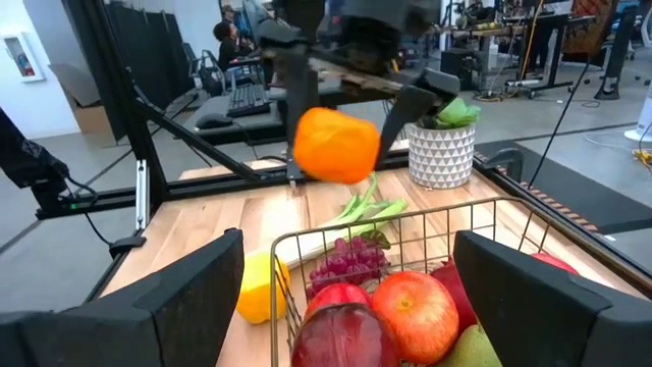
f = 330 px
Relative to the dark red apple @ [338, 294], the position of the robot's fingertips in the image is higher.
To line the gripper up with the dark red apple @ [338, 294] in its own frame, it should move 4 millimeters to the right and 159 millimeters down.
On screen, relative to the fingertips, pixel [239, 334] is lower.
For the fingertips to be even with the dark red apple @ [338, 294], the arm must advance 173 millimeters.
